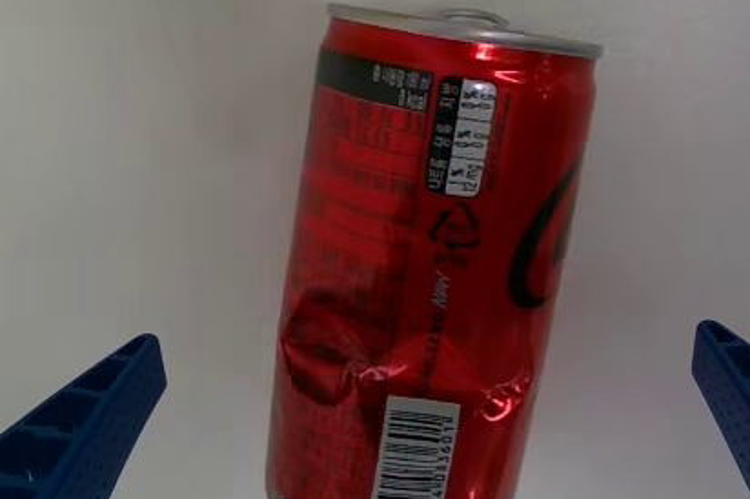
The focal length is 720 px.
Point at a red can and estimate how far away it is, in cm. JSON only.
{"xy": [428, 288], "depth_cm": 12.0}
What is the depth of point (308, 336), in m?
0.130
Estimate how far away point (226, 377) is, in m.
0.178
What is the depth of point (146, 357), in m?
0.134
